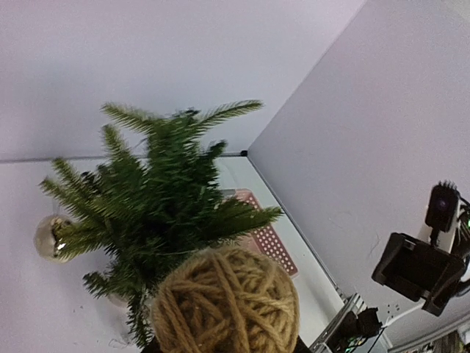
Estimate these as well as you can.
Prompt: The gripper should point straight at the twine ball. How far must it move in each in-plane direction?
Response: left 0.2 inches and up 1.3 inches

